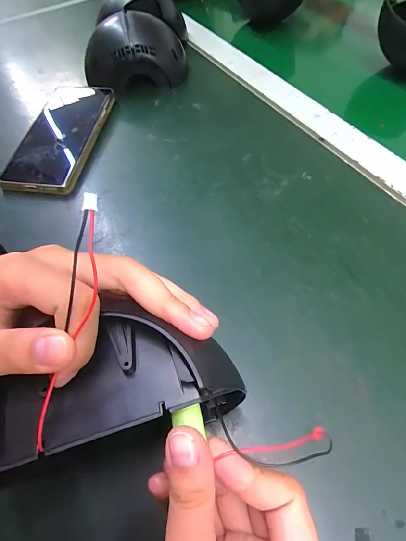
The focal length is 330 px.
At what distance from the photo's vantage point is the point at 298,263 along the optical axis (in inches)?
10.64

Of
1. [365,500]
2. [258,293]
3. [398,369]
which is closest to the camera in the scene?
[365,500]

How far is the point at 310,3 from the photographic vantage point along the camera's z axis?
1.073 meters

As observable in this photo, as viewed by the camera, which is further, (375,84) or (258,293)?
(375,84)

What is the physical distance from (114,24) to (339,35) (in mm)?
1211

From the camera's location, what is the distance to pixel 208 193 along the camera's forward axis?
31.4 centimetres

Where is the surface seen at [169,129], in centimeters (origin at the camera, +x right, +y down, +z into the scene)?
(-3.7, -15.8, 36.1)

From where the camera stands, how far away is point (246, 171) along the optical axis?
1.070 ft

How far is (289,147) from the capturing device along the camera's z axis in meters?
0.339

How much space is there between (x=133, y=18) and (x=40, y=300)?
38.4 cm

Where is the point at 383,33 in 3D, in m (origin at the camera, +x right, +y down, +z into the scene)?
(0.223, -0.292, 0.398)

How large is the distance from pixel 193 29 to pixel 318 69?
1.190 m

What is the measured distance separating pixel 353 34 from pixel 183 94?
3.947ft

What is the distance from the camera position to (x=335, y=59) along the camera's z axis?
52.43 inches

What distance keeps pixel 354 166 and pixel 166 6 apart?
0.345 m

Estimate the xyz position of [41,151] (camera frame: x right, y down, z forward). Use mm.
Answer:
(-167, -123, 331)

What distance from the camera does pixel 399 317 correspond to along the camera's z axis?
23.7 cm

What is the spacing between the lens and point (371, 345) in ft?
0.749

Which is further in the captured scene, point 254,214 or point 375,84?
point 375,84

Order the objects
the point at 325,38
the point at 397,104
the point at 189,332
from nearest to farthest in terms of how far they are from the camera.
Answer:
1. the point at 189,332
2. the point at 397,104
3. the point at 325,38

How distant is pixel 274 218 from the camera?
0.974 ft

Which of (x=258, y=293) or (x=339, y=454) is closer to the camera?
(x=339, y=454)

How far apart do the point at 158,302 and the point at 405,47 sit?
470 millimetres
